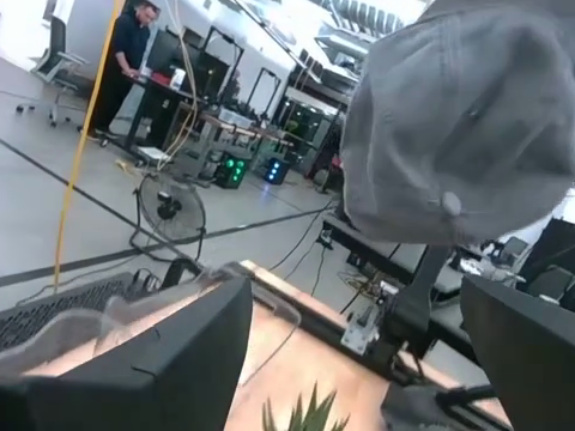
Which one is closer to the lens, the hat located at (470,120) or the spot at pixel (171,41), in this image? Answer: The hat located at (470,120).
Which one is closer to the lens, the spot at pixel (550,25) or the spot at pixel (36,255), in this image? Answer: The spot at pixel (550,25).
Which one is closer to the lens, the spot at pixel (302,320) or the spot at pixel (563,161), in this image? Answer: The spot at pixel (563,161).
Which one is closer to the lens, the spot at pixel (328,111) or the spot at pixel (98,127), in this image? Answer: The spot at pixel (98,127).
